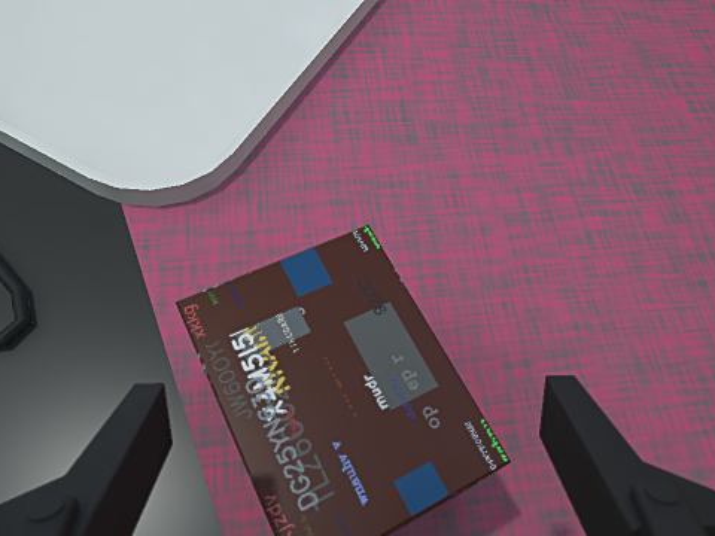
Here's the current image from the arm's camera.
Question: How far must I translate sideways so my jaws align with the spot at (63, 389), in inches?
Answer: 4.4 in to the left

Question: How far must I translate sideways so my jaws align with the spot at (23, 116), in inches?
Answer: 6.1 in to the left

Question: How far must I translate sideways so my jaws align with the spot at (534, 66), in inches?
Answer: 4.0 in to the right

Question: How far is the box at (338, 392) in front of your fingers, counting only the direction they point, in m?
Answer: about 0.053 m

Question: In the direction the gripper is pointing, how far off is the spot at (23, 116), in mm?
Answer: about 196 mm

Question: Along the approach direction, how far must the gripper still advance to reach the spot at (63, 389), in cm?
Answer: about 10.3 cm

